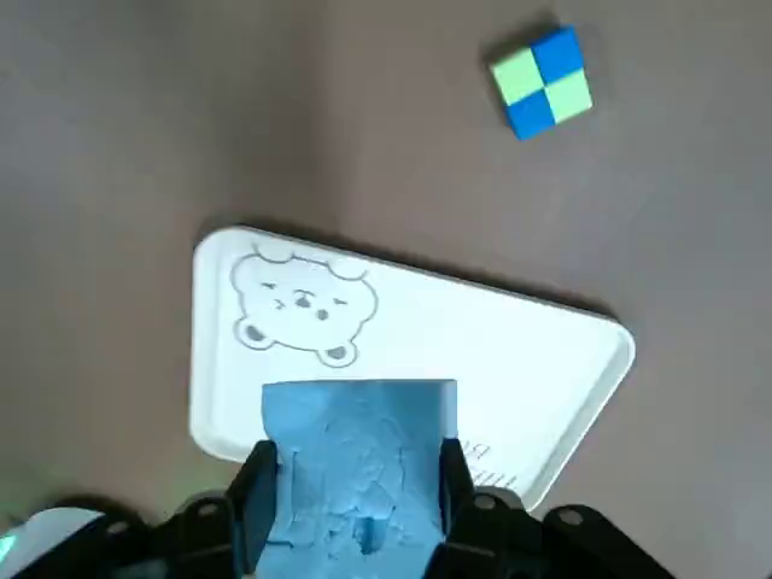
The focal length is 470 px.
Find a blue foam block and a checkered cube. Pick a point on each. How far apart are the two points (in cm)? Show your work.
Blue foam block: at (357, 509), depth ≈ 13.6 cm
Checkered cube: at (539, 79), depth ≈ 23.4 cm
Difference across the image ≈ 19.1 cm
Depth difference = 23.4 - 13.6 = 9.8 cm
Total distance = √(difference across the image² + depth difference²) = √(19.1² + 9.8²) = 21.5 cm
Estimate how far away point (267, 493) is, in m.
0.129
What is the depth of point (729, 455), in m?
0.377
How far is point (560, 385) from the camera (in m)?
0.349
